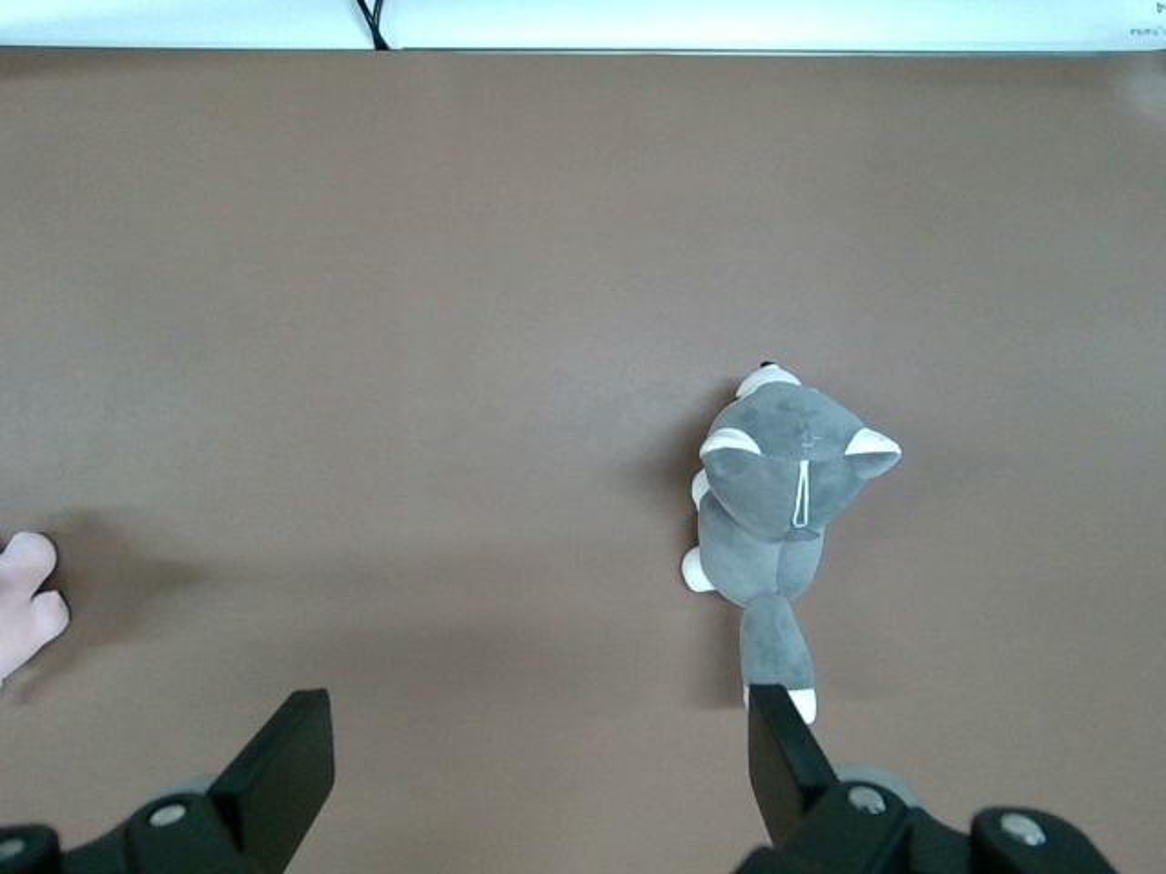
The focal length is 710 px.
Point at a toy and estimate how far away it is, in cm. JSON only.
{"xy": [33, 618], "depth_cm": 57.5}
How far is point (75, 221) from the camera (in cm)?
61.7
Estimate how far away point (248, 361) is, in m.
0.620
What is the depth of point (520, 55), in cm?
63.7
